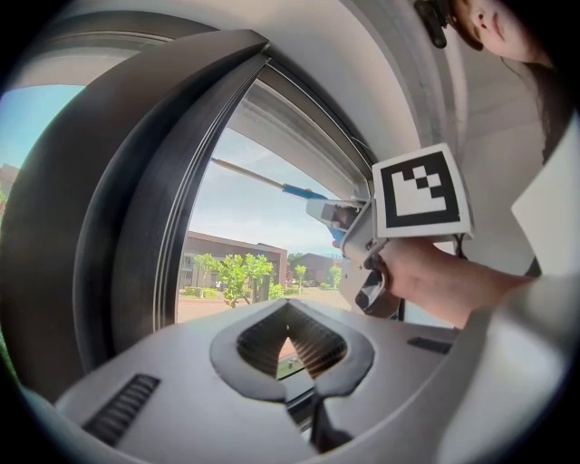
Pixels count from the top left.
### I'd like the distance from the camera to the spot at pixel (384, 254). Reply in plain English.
The image puts the spot at pixel (384, 254) at a depth of 11.2 cm.

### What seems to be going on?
Possibly cleaning a window

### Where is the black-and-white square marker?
On the hand-held device, above the person's forearm

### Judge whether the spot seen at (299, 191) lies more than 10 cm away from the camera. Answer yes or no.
yes

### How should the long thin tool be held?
Grip it firmly by its blue part and avoid knocking the window frame.

